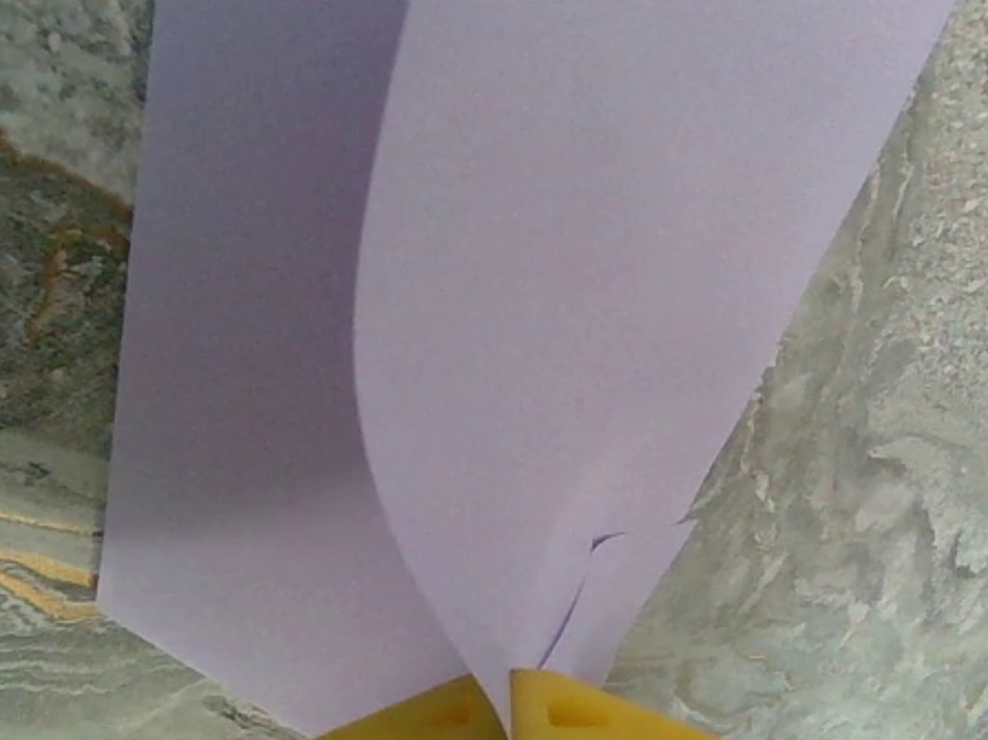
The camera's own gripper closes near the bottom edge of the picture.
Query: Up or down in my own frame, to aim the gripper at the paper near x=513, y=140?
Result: Up.
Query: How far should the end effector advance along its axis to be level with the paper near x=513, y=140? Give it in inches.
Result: About 1.0 inches.
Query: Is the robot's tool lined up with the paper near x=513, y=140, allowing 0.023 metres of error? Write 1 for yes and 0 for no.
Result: 0
